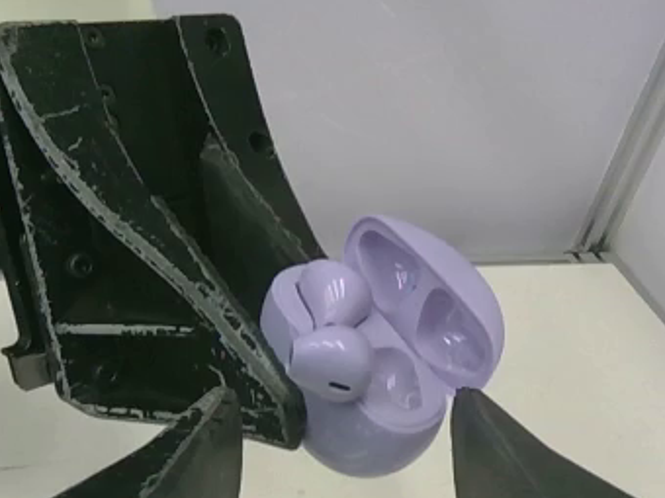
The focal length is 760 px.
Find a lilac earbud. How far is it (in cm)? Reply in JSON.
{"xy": [333, 358], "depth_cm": 14.6}
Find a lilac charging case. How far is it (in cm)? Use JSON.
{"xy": [433, 329], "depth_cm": 15.7}
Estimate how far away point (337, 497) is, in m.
0.56
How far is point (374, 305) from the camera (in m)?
0.16
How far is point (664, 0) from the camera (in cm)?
75.7
